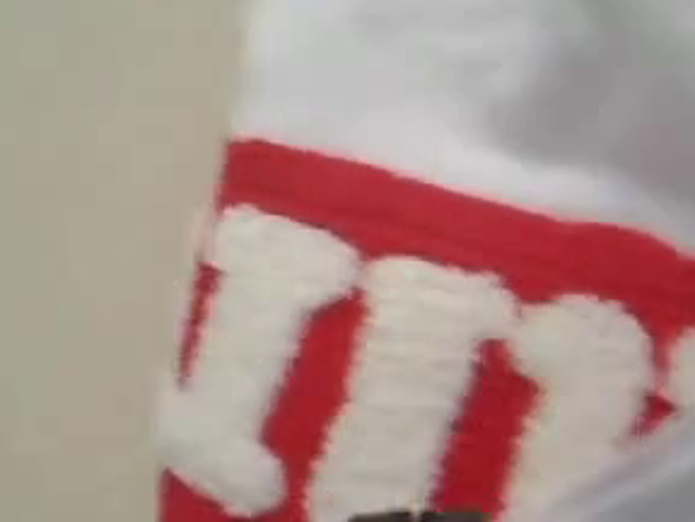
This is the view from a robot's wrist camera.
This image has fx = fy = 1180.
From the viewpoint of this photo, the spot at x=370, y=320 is 6.7 in away.
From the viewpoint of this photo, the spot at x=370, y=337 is 6.7 in away.
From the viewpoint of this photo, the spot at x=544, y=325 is 6.4 in away.
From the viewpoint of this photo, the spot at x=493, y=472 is 6.3 in away.
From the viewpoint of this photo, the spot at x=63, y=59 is 10.2 in away.
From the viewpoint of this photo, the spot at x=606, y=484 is 6.1 in away.
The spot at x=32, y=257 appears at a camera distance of 10.2 in.
